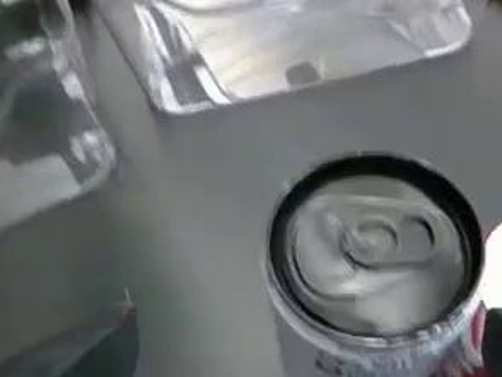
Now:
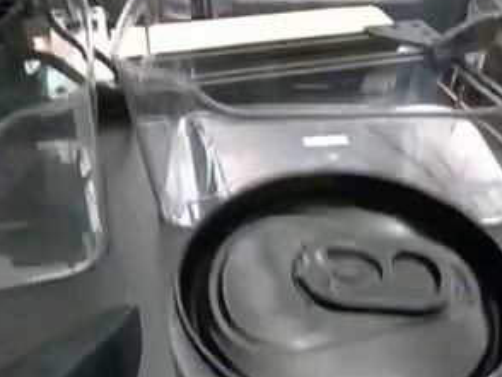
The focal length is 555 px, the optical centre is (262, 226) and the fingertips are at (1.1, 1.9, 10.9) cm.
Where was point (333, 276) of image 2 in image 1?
[367, 247]
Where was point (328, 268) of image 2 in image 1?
[363, 241]
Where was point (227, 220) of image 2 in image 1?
[289, 206]
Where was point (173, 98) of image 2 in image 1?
out of view
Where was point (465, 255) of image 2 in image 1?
[445, 208]
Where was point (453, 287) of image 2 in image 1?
[442, 239]
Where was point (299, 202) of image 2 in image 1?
[331, 177]
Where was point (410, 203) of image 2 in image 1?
[406, 169]
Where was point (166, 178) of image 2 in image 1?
[145, 64]
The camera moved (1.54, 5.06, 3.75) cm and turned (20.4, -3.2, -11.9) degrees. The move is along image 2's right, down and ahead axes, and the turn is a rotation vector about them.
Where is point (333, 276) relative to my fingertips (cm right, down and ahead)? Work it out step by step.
Same point in image 1: (367, 247)
Lens distortion: small
Corrected for the turn = (367, 247) rotated by (-20.4, 3.2, 11.9) degrees = (381, 485)
Parallax in y = 485 - 276 = 209 px
Pixels from centre = 485 - 226 = 259 px
Depth = (focal length * move down - pixels from centre * move ahead) / parallax = (555 * 5.06 - 259 * 3.75) / 209 = (2808.3 - 971.25) / 209 = 1837.05 / 209 = 8.8 cm
Right of the camera = (x - centre x) * depth / focal length = (333 - 262) * 8.8 / 555 = 1.1 cm
Down from the camera = (y - centre y) * depth / focal length = (276 - 226) * 8.8 / 555 = 0.8 cm
Offset = (right, down, depth) - fingertips = (1.1, 0.8, 8.8) - (1.1, 1.9, 10.9) = (0.0, -1.1, -2.1) cm
Between the fingers? maybe
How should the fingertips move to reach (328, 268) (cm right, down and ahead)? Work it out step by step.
Same point in image 1: (363, 241)
Lens distortion: small
Corrected for the turn = (363, 241) rotated by (-20.4, 3.2, 11.9) degrees = (378, 477)
Parallax in y = 477 - 268 = 209 px
Pixels from centre = 477 - 226 = 251 px
Depth = (focal length * move down - pixels from centre * move ahead) / parallax = (555 * 5.06 - 251 * 3.75) / 209 = (2808.3 - 941.25) / 209 = 1867.05 / 209 = 8.9 cm
Right of the camera = (x - centre x) * depth / focal length = (328 - 262) * 8.9 / 555 = 1.1 cm
Down from the camera = (y - centre y) * depth / focal length = (268 - 226) * 8.9 / 555 = 0.7 cm
Offset = (right, down, depth) - fingertips = (1.1, 0.7, 8.9) - (1.1, 1.9, 10.9) = (0.0, -1.2, -2.0) cm
Between the fingers? maybe
